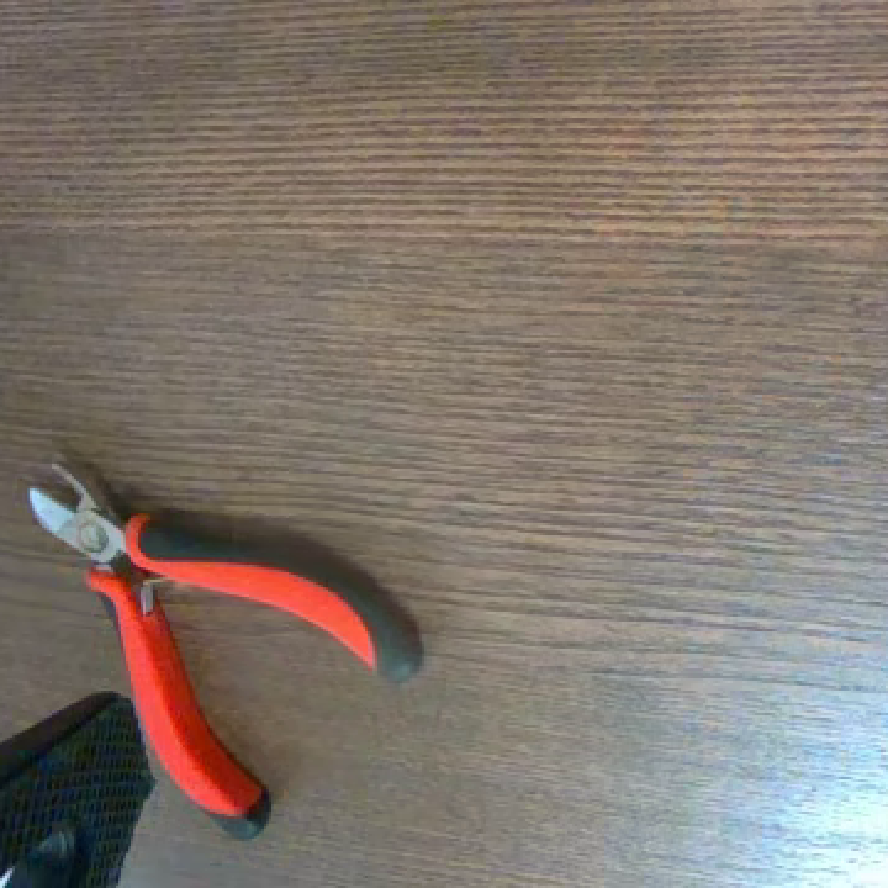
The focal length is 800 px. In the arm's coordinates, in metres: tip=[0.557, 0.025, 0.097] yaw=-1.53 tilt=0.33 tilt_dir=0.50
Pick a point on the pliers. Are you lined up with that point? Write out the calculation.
Pliers: pixel (292, 578)
Spot straight below the gripper: (583, 528)
Error right in the image ≈ -0.071 m
Error up in the image ≈ -0.012 m
Image right, in the arm's axes = (cos(yaw), sin(yaw)) = (cos(-1.53), sin(-1.53)) = (0.041, -0.999)
Image up, in the arm's axes = (-sin(yaw), cos(yaw)) = (0.999, 0.041)
Move = error right × image right + error up × image up = -0.071 × (0.041, -0.999) + (-0.012) × (0.999, 0.041) = (-0.015, 0.070) m
Goal = tip + move = (0.557, 0.025) + (-0.015, 0.070) = (0.542, 0.095) m
Length of the move = √((-0.015)² + 0.070²) = 0.072 m
Lined up (within 0.02 m)? 0.072 ≥ 0.02, so no
